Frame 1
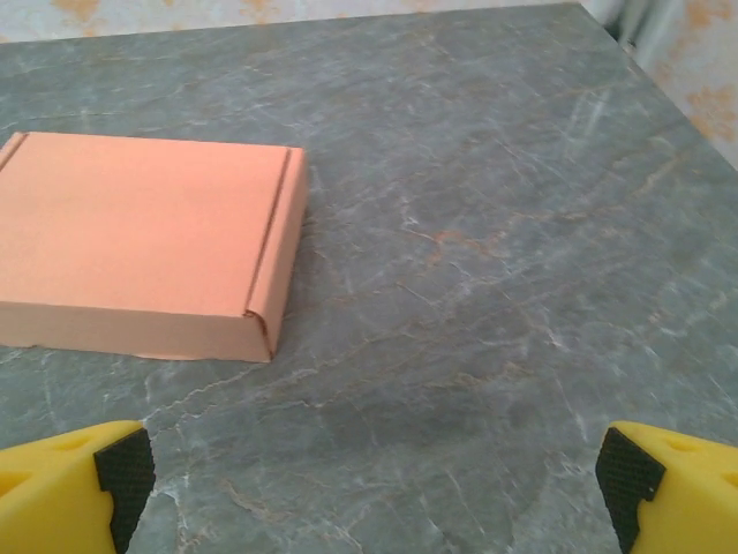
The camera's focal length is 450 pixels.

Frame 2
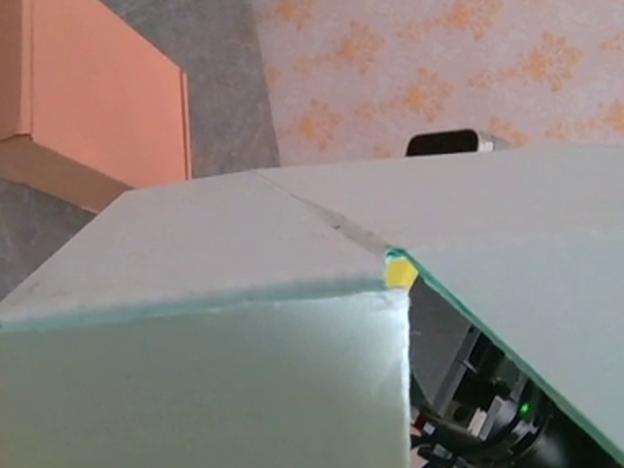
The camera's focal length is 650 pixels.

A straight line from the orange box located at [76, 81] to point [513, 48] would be 50.2 cm long.
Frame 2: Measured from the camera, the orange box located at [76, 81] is 32.3 cm away.
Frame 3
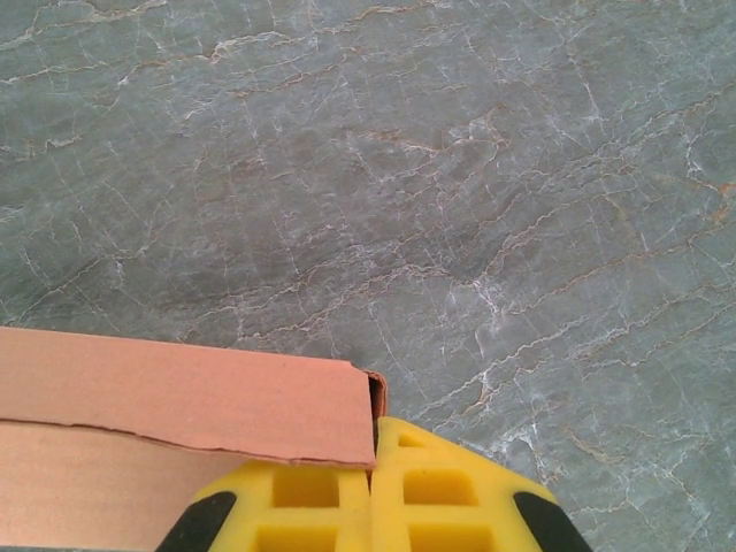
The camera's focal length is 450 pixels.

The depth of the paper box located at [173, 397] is 8.6 cm.
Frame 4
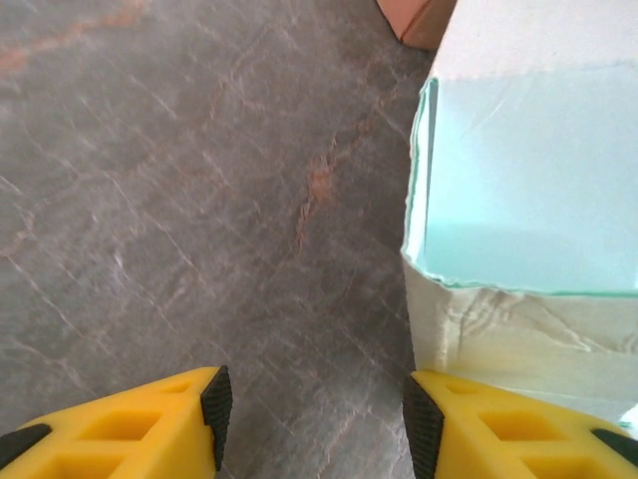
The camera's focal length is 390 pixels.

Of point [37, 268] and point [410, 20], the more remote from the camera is point [410, 20].
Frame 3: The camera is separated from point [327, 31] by 24.5 cm.
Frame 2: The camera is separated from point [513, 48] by 69.5 cm.
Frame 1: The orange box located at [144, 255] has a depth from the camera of 19.4 cm.
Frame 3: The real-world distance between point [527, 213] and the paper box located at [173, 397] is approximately 19.5 cm.
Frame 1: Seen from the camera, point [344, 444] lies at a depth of 19.1 cm.
